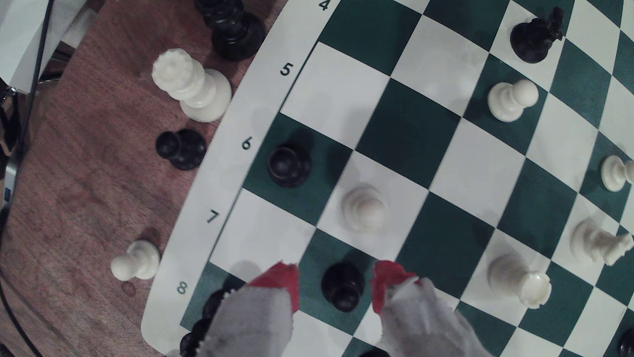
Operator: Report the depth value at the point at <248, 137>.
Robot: 19.3cm.
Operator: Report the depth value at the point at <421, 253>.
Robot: 19.0cm.
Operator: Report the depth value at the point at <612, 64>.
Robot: 18.9cm.
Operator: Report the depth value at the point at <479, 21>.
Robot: 19.2cm.
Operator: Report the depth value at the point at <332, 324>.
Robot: 19.1cm.
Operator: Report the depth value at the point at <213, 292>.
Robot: 19.0cm.
